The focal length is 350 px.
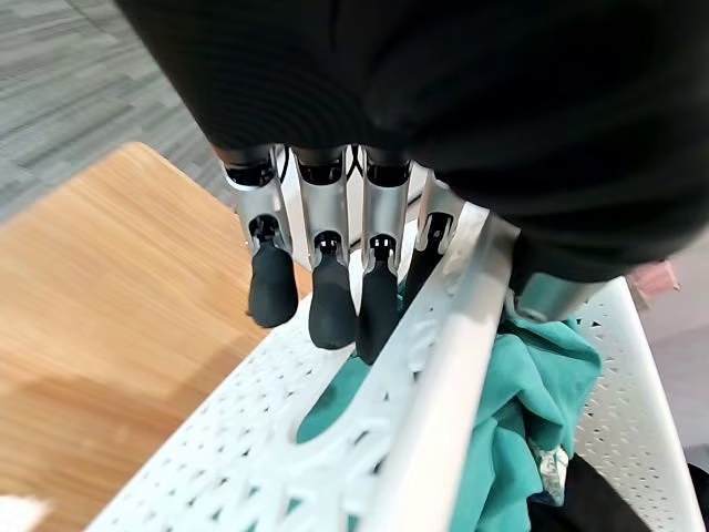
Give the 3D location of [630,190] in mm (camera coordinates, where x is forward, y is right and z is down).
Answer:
(53, 41, -14)

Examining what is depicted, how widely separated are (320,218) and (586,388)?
153 millimetres

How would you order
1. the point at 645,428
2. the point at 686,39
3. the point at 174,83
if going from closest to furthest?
the point at 686,39 → the point at 174,83 → the point at 645,428

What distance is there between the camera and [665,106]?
4.3cm

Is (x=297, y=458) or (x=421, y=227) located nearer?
(x=297, y=458)

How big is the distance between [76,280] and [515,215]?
0.338 meters

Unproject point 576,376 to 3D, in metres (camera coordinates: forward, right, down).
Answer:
(0.169, 0.104, 0.044)

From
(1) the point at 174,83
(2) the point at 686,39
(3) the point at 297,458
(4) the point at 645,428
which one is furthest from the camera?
(4) the point at 645,428

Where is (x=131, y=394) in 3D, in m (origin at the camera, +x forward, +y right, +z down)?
(0.274, -0.181, 0.085)

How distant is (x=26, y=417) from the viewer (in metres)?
0.232

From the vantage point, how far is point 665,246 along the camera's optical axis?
65 millimetres

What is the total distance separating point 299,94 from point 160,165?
0.367m

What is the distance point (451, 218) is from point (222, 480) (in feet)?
0.425

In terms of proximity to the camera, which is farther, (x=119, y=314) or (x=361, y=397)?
(x=119, y=314)

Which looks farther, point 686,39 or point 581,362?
point 581,362

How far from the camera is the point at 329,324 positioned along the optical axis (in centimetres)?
12.5

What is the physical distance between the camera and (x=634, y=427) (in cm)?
23.6

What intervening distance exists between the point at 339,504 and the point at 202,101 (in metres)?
0.087

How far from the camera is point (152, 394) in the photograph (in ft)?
0.924

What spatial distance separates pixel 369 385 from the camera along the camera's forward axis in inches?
3.68

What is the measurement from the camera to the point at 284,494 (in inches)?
3.51

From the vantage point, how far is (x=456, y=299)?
0.283 feet
